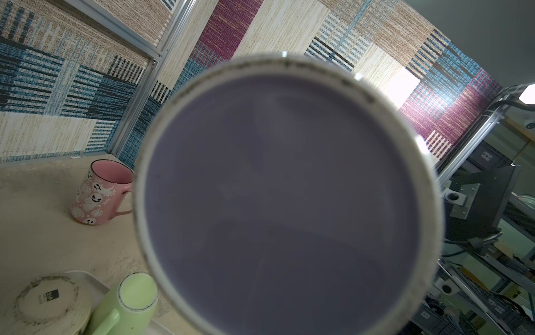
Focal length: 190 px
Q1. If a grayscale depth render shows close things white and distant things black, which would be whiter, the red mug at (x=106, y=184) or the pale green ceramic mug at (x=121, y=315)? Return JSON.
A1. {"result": "the pale green ceramic mug"}

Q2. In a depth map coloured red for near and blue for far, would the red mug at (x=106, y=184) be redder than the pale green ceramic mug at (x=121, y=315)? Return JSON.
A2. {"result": "no"}

